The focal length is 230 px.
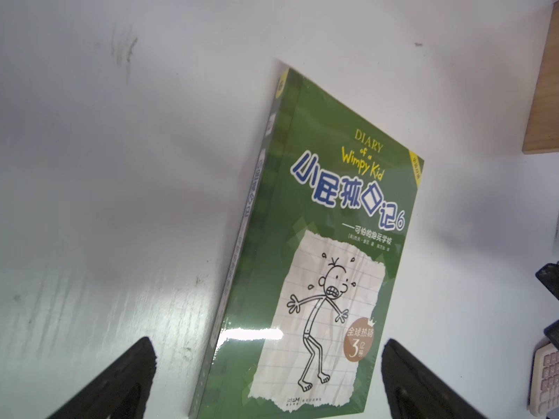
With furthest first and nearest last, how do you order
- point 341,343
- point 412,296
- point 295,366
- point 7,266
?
point 412,296 > point 341,343 > point 295,366 > point 7,266

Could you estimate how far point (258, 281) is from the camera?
14.7 cm

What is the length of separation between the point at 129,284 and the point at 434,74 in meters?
0.297

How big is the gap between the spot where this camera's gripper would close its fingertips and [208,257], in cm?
6.2

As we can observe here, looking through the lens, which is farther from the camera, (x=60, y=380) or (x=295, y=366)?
(x=295, y=366)

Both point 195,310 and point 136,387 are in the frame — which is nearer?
point 136,387

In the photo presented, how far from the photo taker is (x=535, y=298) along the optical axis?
1.367 feet

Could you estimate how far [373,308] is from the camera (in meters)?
0.202

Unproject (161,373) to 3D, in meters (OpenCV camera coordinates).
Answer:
(-0.066, 0.085, 0.126)

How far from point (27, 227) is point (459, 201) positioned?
355 millimetres

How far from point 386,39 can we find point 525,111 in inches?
11.14

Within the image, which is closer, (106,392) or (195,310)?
(106,392)

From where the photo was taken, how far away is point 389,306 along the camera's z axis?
22.2 centimetres

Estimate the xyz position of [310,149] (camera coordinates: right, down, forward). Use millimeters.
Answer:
(20, -37, 158)

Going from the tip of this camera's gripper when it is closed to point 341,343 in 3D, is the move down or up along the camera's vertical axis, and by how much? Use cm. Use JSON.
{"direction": "down", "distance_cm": 4.6}

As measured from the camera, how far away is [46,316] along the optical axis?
0.100 m

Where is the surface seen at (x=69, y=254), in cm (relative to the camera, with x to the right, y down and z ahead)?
(-9.8, 2.0, 10.4)

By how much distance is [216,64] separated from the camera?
0.437 ft

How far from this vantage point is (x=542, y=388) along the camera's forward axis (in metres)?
0.432

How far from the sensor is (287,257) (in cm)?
15.6

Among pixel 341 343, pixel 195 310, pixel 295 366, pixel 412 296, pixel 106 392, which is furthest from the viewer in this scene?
pixel 412 296

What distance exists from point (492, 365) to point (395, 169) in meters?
0.348

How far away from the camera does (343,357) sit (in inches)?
7.39

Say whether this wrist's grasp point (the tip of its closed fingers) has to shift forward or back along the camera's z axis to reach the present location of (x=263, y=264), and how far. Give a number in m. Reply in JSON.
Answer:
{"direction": "forward", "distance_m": 0.054}

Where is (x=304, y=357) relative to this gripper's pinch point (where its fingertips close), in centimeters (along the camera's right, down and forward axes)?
(2.2, 4.7, 7.4)

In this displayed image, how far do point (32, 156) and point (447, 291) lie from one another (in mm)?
359

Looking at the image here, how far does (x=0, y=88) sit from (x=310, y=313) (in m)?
0.195
